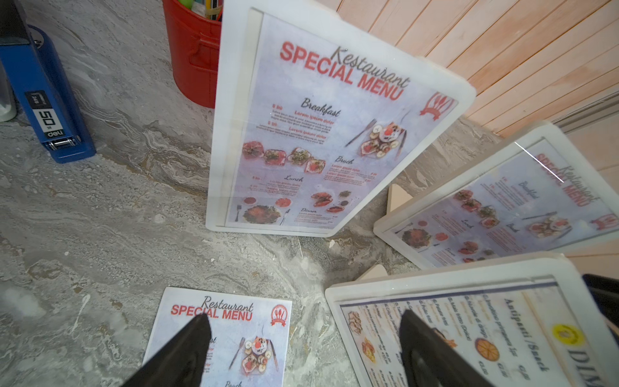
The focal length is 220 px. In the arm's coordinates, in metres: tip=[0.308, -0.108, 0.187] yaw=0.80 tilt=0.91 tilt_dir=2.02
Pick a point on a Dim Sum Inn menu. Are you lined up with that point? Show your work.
Dim Sum Inn menu: at (468, 322)
Going straight down, the gripper lands at: (242, 299)
Gap right in the picture ~ 0.148 m
Gap up in the picture ~ -0.011 m
Picture right, in the arm's axes = (cos(yaw), sin(yaw)) = (cos(0.80), sin(0.80)) = (0.697, 0.717)
Picture up, in the arm's axes = (-sin(yaw), cos(yaw)) = (-0.717, 0.697)
Move = gap right * picture right + gap up * picture up = 0.148 * (0.697, 0.717) + (-0.011) * (-0.717, 0.697) = (0.111, 0.098) m
Target = tip + move = (0.308, -0.108) + (0.111, 0.098) = (0.419, -0.010) m
Length of the move = sqrt(0.111**2 + 0.098**2) = 0.148 m
Lined up (within 0.02 m)? 0.148 >= 0.02, so no
